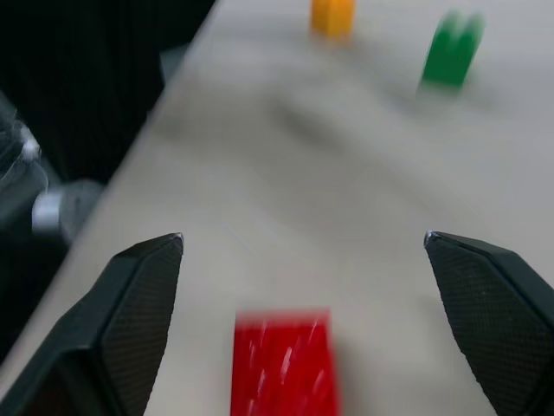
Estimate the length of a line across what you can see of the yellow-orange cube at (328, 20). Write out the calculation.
Actual span ≈ 4.0 cm
Opposite edges: (310, 20), (352, 20)
Apparent span = 352 - 310 = 42 px
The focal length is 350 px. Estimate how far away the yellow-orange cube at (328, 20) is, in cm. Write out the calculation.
Depth = focal length × actual span / apparent span = 350 × 4.0 / 42 = 33.3 cm
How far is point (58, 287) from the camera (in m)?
0.162
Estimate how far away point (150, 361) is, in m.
0.073
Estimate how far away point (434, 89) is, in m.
0.260
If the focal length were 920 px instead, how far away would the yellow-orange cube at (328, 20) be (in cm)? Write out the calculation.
Depth = focal length × actual span / apparent span = 920 × 4.0 / 42 = 87.6 cm
